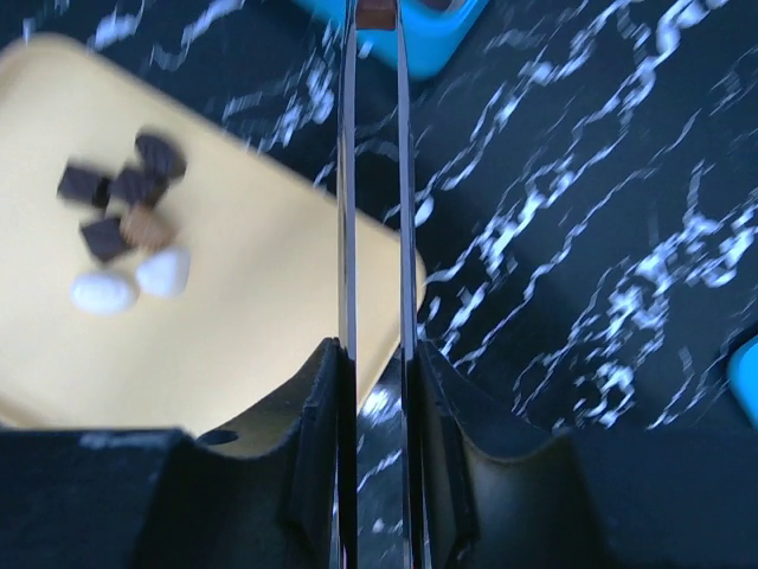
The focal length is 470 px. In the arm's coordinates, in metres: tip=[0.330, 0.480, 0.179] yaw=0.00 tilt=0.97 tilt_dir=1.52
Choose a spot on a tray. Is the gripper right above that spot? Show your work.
Tray: pixel (187, 360)
Where the gripper would land: (361, 343)
Error right in the image ~ -0.113 m
Error up in the image ~ -0.011 m
Image right, in the arm's axes = (cos(yaw), sin(yaw)) = (cos(0.00), sin(0.00)) = (1.000, 0.000)
Image up, in the arm's axes = (-sin(yaw), cos(yaw)) = (0.000, 1.000)
Move = error right * image right + error up * image up = -0.113 * (1.000, 0.000) + (-0.011) * (0.000, 1.000) = (-0.113, -0.011) m
New position = tip + move = (0.330, 0.480) + (-0.113, -0.011) = (0.217, 0.469) m
Length of the move = sqrt((-0.113)**2 + (-0.011)**2) = 0.114 m
Lined up (within 0.02 m)? 0.114 >= 0.02, so no
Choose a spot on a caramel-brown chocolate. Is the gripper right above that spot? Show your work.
Caramel-brown chocolate: pixel (143, 230)
Where the gripper would land: (361, 343)
Error right in the image ~ -0.135 m
Error up in the image ~ 0.069 m
Image right, in the arm's axes = (cos(yaw), sin(yaw)) = (cos(0.00), sin(0.00)) = (1.000, 0.000)
Image up, in the arm's axes = (-sin(yaw), cos(yaw)) = (0.000, 1.000)
Move = error right * image right + error up * image up = -0.135 * (1.000, 0.000) + 0.069 * (0.000, 1.000) = (-0.135, 0.069) m
New position = tip + move = (0.330, 0.480) + (-0.135, 0.069) = (0.195, 0.549) m
Length of the move = sqrt((-0.135)**2 + 0.069**2) = 0.152 m
Lined up (within 0.02 m)? 0.152 >= 0.02, so no
